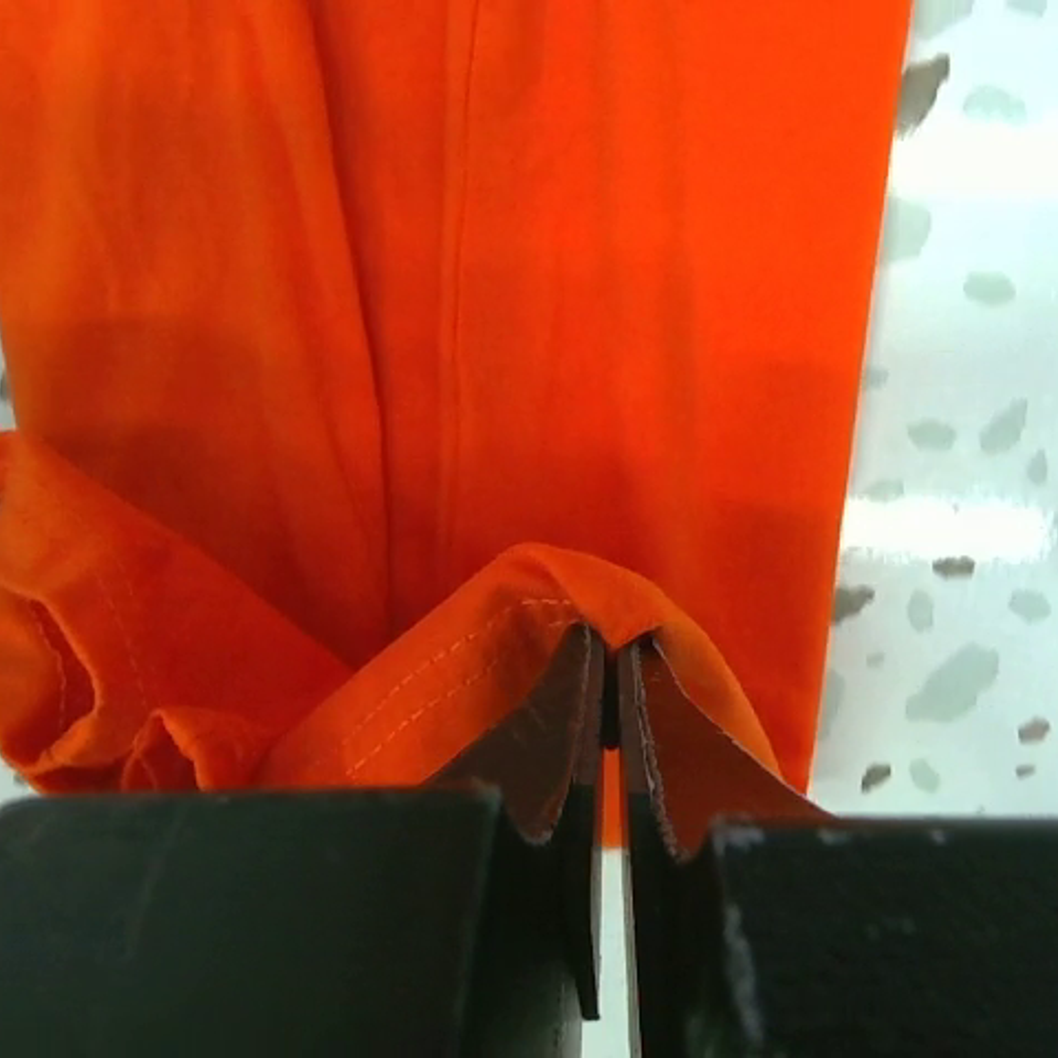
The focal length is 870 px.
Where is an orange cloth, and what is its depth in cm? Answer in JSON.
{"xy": [389, 292], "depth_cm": 20.8}
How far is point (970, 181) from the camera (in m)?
0.194
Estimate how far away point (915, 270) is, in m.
0.201
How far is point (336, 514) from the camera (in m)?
0.218
